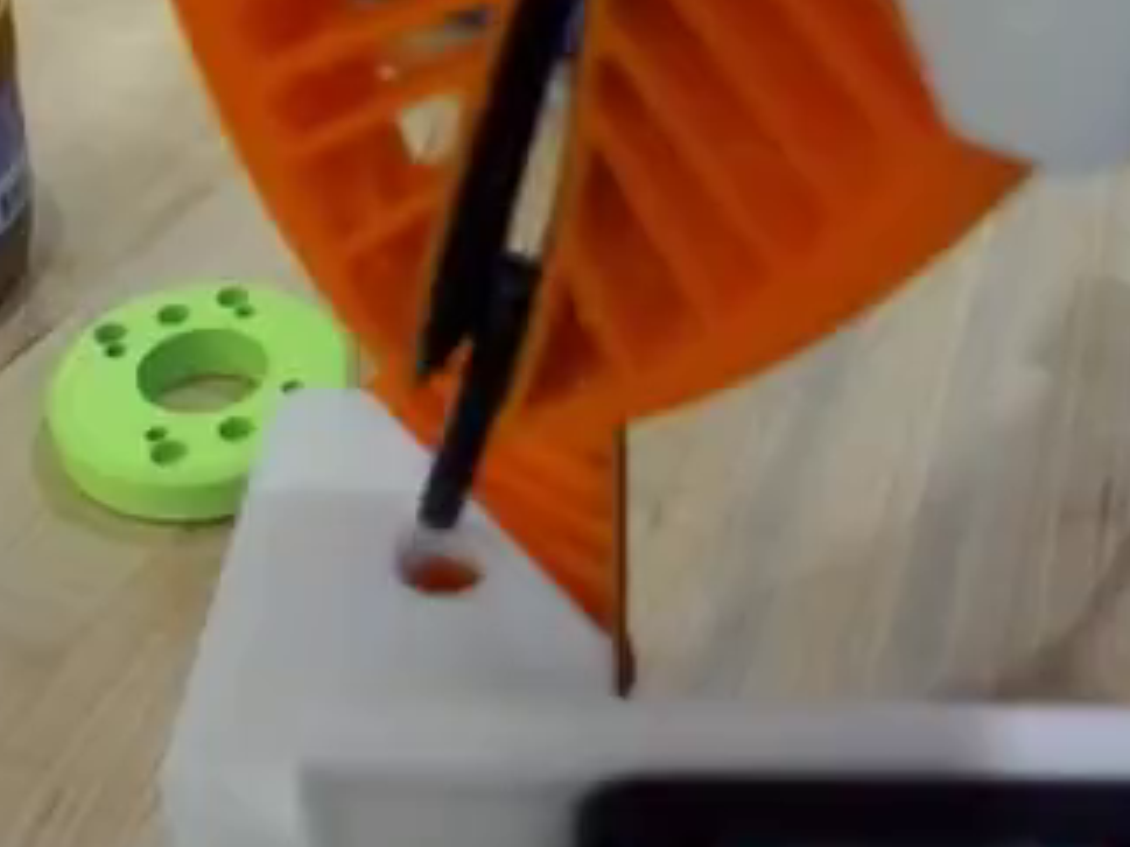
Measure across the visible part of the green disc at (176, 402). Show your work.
Real size ~ 8.5 cm
Edges: (93, 496), (274, 292)
Size in the image = sqrt((274 - 93)**2 + (496 - 292)**2) = 273 px
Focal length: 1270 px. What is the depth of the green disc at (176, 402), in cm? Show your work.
Distance = focal length * real size / size in the image = 1270 * 8.5 / 273 = 39.5 cm
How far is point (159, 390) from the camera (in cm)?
39.3
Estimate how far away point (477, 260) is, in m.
0.14
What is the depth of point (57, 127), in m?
0.52
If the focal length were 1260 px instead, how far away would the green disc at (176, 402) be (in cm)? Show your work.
Distance = focal length * real size / size in the image = 1260 * 8.5 / 273 = 39.2 cm
